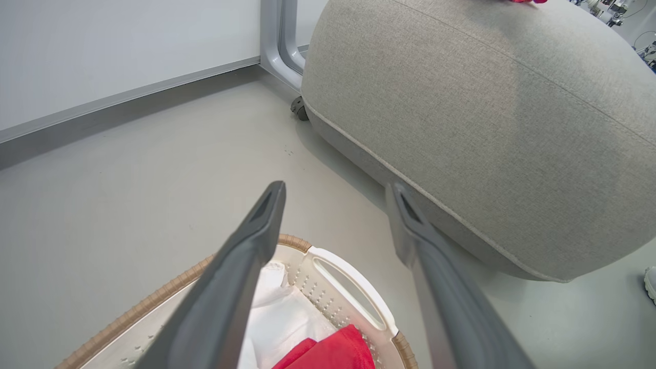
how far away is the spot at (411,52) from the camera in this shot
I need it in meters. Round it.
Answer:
Somewhere near 0.32 m.
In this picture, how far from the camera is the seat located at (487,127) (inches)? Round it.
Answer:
12 in.
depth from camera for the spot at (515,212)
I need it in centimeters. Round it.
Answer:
The depth is 32 cm.
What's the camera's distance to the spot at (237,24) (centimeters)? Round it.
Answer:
Its depth is about 53 cm.
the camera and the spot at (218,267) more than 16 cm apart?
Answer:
no
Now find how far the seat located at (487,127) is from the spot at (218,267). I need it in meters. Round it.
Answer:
About 0.33 m apart.
